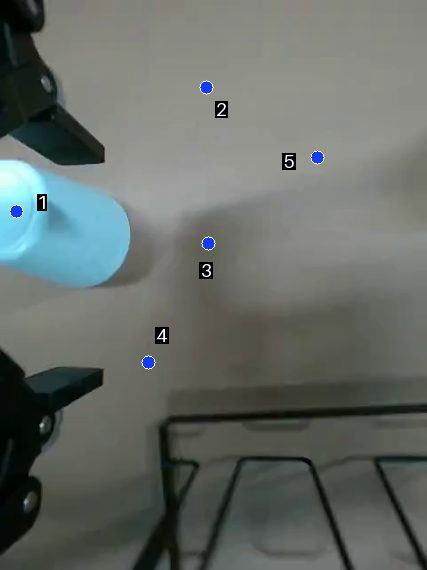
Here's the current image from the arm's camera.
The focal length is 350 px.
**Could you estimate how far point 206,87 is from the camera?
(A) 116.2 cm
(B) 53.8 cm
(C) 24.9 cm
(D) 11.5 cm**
C

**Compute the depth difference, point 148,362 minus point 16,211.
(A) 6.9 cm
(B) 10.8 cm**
A

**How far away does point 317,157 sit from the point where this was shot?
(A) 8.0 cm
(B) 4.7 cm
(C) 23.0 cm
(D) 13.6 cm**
C

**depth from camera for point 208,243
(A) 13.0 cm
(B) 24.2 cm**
B

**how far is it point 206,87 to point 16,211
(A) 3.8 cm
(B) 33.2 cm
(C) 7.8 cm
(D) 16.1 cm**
D

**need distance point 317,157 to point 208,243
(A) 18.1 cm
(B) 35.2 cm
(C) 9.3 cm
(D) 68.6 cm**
C

